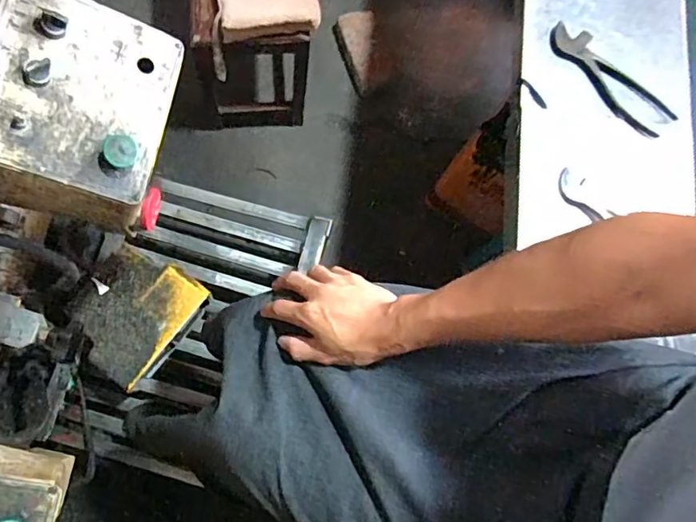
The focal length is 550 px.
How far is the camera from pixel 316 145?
1536mm

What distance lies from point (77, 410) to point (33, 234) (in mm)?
365

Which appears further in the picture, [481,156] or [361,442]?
[481,156]

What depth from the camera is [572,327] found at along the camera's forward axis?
0.445m

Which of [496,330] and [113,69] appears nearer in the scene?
[496,330]

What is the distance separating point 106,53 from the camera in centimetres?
62.3

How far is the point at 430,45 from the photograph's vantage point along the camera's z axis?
63.88 inches

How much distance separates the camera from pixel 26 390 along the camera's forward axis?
3.340 feet

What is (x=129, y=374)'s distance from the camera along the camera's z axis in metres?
0.926

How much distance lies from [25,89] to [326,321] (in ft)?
1.395

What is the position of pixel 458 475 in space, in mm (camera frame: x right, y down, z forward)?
(101, 205, 553)

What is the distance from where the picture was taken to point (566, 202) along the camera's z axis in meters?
0.760

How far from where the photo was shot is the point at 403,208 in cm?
157.2

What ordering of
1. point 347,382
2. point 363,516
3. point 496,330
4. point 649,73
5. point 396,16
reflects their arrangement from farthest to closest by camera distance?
point 396,16, point 649,73, point 347,382, point 363,516, point 496,330

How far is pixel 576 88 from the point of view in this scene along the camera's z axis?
802mm

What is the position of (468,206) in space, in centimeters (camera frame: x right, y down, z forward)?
(26.8, -12.7, 131.6)

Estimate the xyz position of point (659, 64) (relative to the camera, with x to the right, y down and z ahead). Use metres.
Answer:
(0.425, -0.276, 0.830)

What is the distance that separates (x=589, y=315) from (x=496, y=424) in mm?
185

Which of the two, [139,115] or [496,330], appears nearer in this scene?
[496,330]

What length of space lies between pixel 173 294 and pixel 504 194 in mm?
754

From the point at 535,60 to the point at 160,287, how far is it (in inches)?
27.57

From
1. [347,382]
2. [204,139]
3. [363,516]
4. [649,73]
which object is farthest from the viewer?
[204,139]

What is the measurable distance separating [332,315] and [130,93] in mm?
364
